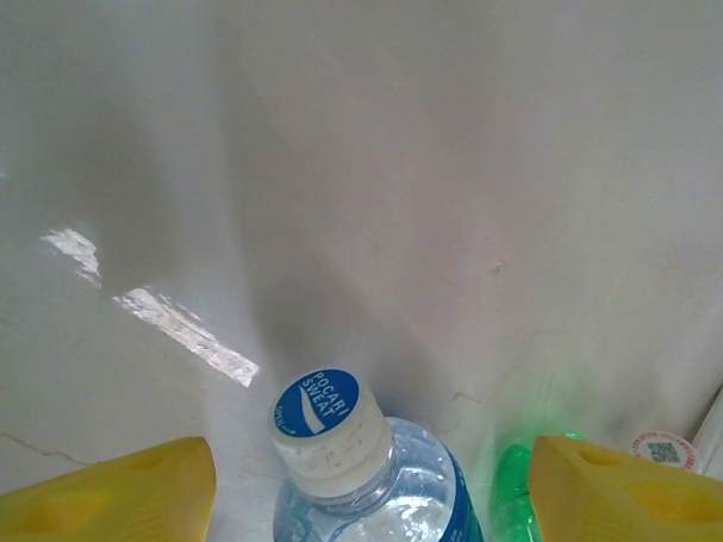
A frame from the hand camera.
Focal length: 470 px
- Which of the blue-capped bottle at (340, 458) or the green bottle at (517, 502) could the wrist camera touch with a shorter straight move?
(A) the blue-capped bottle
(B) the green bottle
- (A) the blue-capped bottle
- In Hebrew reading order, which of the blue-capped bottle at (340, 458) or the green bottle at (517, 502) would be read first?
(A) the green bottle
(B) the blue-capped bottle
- (A) the green bottle
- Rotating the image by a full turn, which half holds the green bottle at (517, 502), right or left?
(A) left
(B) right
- (B) right
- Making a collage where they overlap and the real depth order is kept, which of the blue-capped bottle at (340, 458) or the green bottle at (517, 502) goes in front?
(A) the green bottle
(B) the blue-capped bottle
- (B) the blue-capped bottle
